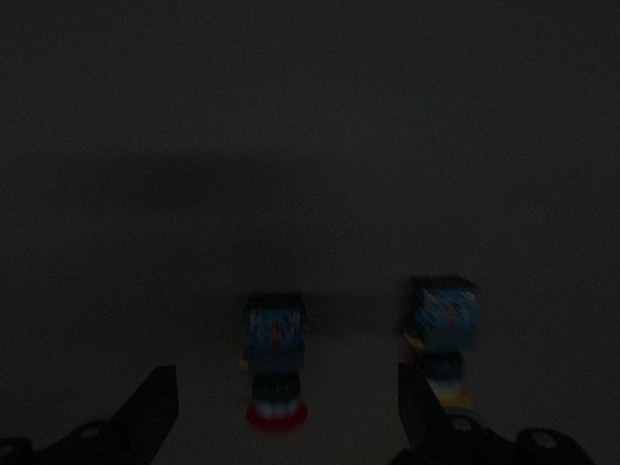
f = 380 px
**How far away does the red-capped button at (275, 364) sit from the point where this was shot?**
20.9 cm

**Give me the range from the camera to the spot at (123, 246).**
21.6 cm

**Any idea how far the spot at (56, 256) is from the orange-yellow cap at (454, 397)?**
24.7 cm

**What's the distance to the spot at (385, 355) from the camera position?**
24.5 cm

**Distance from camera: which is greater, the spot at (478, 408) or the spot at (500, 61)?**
the spot at (478, 408)

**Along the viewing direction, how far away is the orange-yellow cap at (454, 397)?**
22.3 cm

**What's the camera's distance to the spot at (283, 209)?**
22.0 cm

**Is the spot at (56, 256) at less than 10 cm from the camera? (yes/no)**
no

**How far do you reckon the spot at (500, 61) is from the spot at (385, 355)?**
19.1 cm

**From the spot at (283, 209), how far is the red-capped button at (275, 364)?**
8.8 cm

